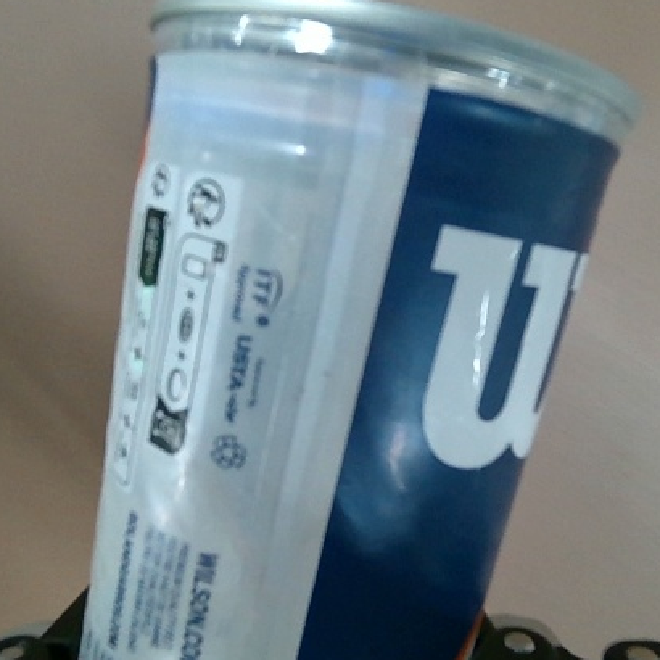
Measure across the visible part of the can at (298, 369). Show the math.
Actual size ≈ 6.5 cm
Endpoints: (117, 349), (542, 398)
Apparent size = √((542 - 117)² + (398 - 349)²) = 428 px
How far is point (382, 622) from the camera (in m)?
0.091
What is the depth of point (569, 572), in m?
0.274
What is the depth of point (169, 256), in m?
0.084
